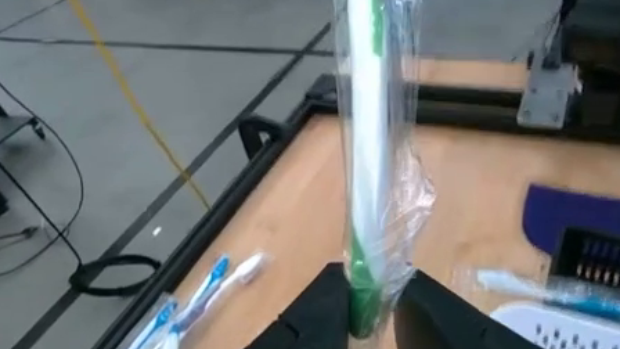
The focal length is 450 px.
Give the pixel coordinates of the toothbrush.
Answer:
(364,111)

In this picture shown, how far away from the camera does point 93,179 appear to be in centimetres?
217.2

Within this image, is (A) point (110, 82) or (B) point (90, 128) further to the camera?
(A) point (110, 82)

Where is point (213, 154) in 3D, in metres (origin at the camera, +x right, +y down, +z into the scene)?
(-0.445, -0.091, 2.113)

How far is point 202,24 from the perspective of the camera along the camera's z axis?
3473mm

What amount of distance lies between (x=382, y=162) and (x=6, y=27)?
524.2 cm

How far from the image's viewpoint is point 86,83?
3067 millimetres

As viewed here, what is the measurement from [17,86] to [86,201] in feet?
5.81

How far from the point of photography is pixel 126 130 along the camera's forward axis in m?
2.46

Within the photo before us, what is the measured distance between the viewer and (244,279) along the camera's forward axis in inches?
17.47

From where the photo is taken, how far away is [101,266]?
1543mm

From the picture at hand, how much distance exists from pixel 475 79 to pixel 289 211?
33.3 centimetres

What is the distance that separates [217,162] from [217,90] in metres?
0.71

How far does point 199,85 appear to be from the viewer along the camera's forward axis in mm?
2710

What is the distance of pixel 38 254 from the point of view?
183.8 centimetres

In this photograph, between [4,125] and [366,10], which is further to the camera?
[4,125]

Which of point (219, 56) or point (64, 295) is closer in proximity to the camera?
point (64, 295)

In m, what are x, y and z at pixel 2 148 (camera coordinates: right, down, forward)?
(-1.739, -0.142, 2.592)
